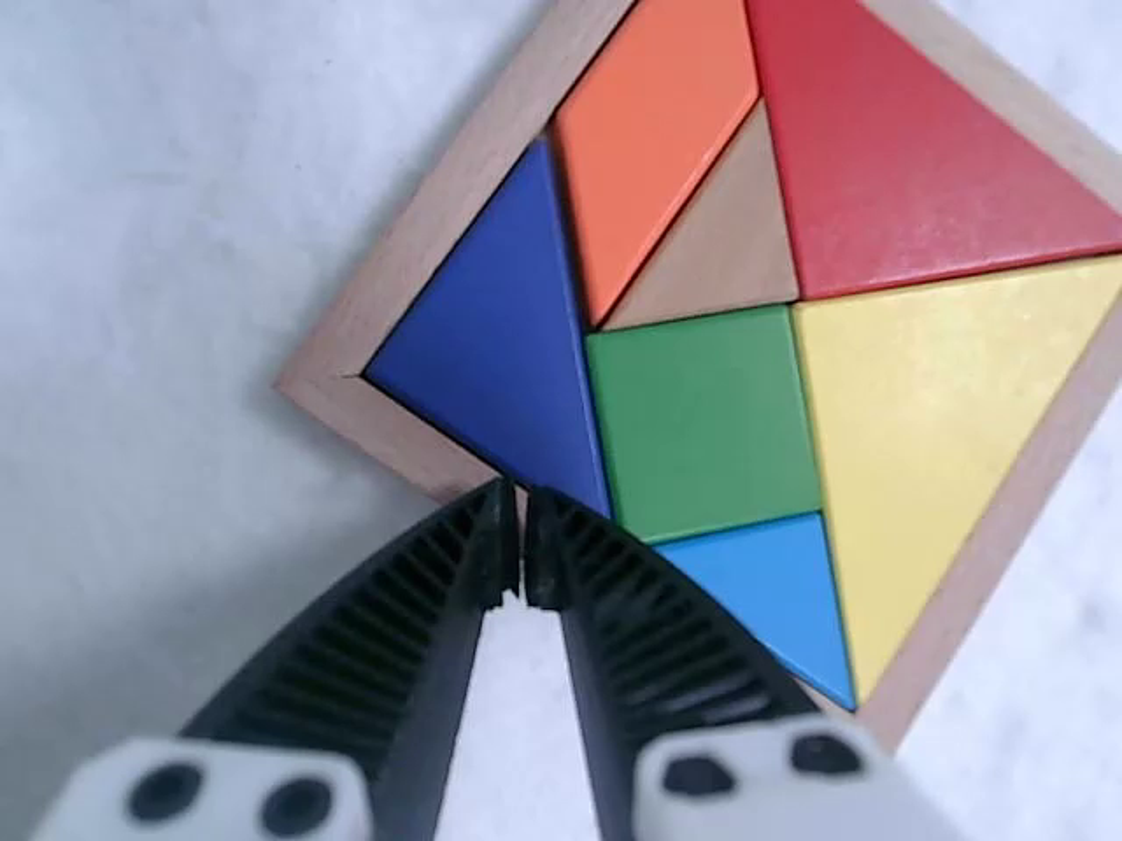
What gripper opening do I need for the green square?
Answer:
3.4 centimeters
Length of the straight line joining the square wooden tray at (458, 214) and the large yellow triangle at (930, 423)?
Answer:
8.5 centimeters
